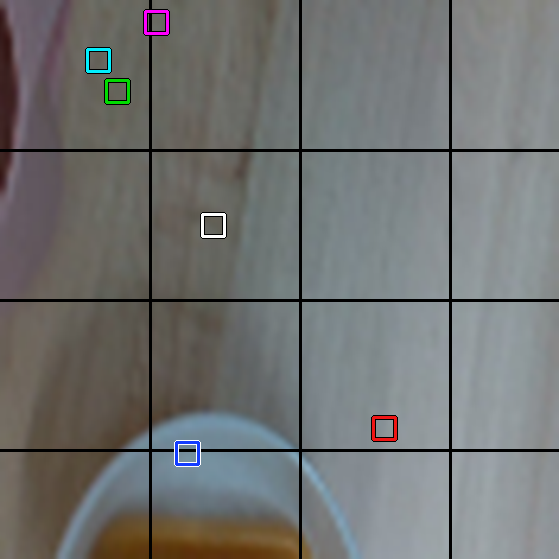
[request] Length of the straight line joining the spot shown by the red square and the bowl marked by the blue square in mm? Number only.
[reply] 78
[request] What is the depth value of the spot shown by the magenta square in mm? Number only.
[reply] 307
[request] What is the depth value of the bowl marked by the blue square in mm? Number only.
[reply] 295
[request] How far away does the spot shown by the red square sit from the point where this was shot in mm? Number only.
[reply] 314
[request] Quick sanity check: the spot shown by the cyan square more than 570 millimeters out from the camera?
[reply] Nope
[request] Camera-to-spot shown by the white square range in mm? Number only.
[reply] 306
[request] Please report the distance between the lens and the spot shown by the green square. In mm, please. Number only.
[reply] 302
